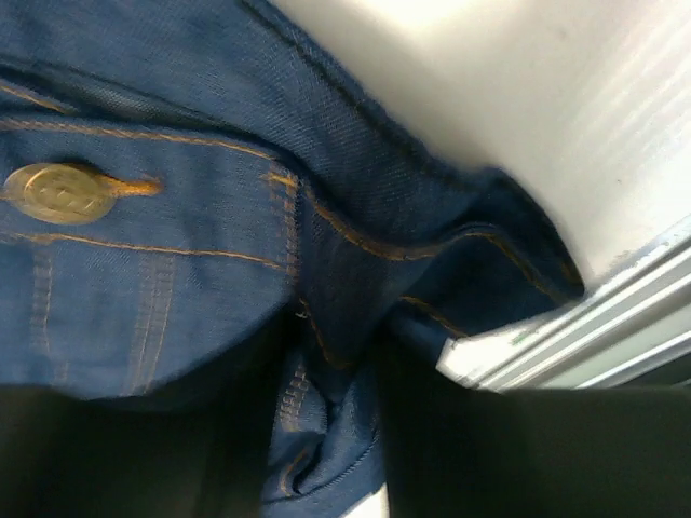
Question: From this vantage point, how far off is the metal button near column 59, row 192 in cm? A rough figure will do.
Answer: In this image, the depth of the metal button near column 59, row 192 is roughly 12 centimeters.

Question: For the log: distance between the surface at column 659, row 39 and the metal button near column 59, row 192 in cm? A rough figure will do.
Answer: distance from the surface at column 659, row 39 to the metal button near column 59, row 192 is roughly 15 centimeters

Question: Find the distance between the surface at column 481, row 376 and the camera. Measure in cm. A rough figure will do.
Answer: The surface at column 481, row 376 appears at a camera distance of 19 centimeters.

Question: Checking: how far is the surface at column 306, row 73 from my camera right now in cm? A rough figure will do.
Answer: From the viewpoint of this photo, the surface at column 306, row 73 is 9 centimeters away.

